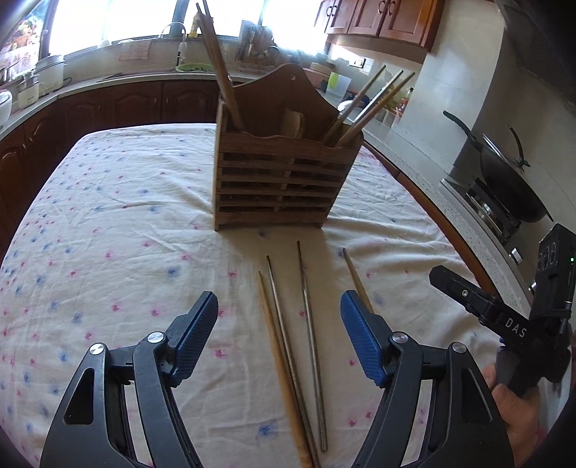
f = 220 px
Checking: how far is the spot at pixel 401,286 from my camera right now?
approximately 25.1cm
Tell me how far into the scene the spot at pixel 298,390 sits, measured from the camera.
approximately 14.4cm
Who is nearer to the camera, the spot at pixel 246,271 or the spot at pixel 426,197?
the spot at pixel 246,271
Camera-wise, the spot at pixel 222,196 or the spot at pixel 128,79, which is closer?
the spot at pixel 222,196
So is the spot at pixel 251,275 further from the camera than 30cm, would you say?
no
